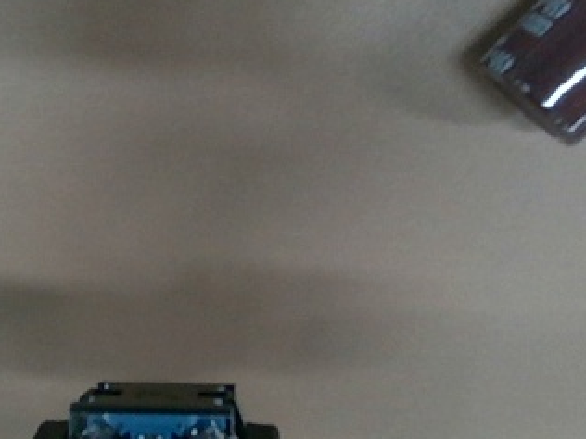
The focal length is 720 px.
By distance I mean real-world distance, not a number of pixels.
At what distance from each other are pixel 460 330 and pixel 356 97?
0.078 metres

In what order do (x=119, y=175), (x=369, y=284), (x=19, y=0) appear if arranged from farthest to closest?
(x=369, y=284) > (x=119, y=175) > (x=19, y=0)

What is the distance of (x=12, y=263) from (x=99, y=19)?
7.3 centimetres

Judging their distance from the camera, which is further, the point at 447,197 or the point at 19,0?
the point at 447,197

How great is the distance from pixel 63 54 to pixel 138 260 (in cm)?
5.9

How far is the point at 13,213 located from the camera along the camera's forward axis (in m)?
0.188

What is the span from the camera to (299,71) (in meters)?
0.181

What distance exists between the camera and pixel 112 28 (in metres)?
0.172

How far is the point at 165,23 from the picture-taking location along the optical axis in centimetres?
17.3

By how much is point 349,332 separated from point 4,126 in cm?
11.2

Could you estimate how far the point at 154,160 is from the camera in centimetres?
18.6

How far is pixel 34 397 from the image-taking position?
8.32 inches

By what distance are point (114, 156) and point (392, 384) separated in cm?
10.8

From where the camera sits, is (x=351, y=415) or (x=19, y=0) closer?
(x=19, y=0)

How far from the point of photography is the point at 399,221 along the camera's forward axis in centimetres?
20.0

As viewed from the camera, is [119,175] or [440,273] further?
[440,273]

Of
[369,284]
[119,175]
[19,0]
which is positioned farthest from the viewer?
[369,284]

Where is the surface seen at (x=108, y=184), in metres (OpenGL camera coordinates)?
(-0.049, 0.009, -0.187)

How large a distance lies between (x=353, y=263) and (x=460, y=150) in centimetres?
4.2

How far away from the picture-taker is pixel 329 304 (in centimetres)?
20.8

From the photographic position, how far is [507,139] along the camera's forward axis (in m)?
0.194

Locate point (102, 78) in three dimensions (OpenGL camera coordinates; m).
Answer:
(-0.048, 0.036, -0.176)

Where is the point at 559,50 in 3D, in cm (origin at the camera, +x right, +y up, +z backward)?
(5.7, 3.7, -16.2)
